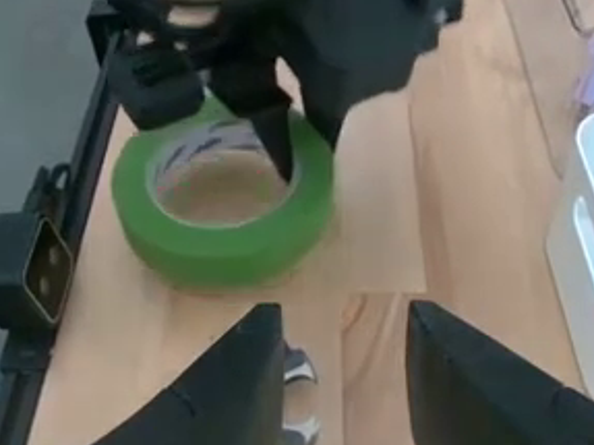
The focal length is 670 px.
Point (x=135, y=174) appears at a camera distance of 36 cm.
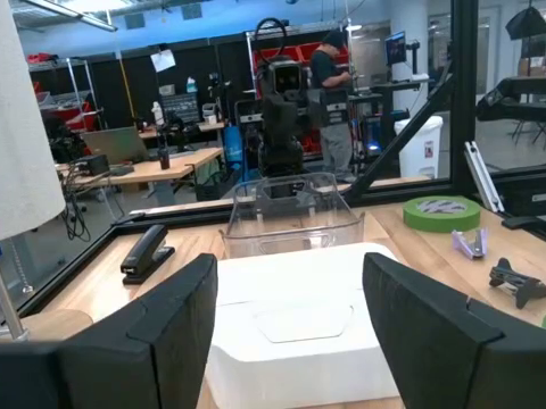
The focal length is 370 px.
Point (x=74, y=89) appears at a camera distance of 378 cm.
